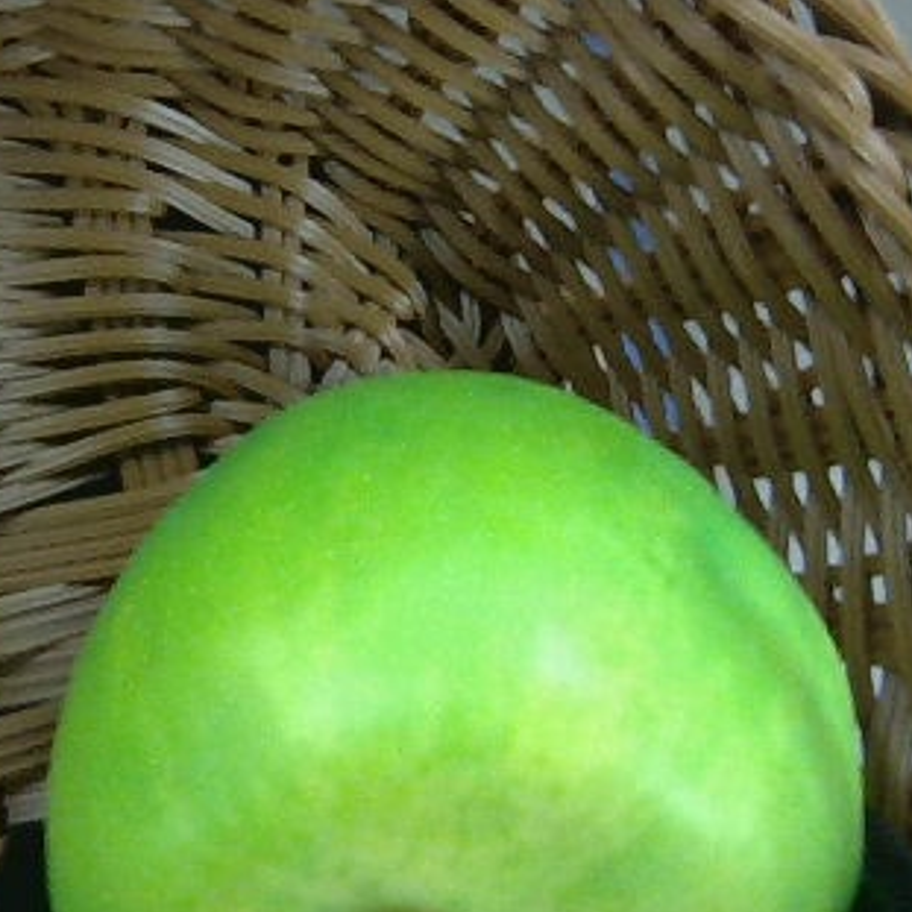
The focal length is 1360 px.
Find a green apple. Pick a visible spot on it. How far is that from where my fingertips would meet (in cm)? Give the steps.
Where the fingertips would meet: pixel (438, 866), depth ~ 16.0 cm
Green apple: pixel (458, 746), depth ~ 11.5 cm
Ahead = object depth - fingertip depth = 11.5 - 16.0 = -4.5 cm
Right of the fingertips ~ -0.2 cm
Down from the fingertips ~ -2.6 cm
Total distance = sqrt(ahead**2 + right**2 + down**2) = sqrt((-4.5)**2 + (-0.2)**2 + (-2.6)**2) = 5.2 cm
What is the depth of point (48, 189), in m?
0.185
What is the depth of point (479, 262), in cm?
19.5
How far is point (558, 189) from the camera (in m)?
0.180
